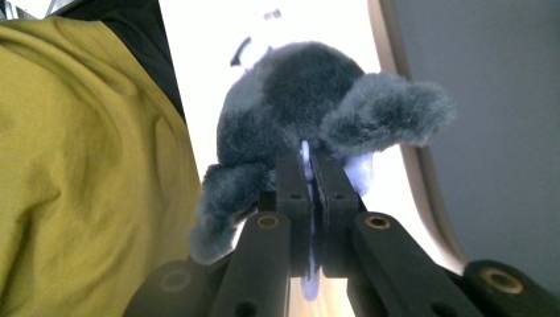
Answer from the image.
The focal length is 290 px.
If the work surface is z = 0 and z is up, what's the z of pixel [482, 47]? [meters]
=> 0.000 meters.
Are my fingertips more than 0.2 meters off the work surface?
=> No.
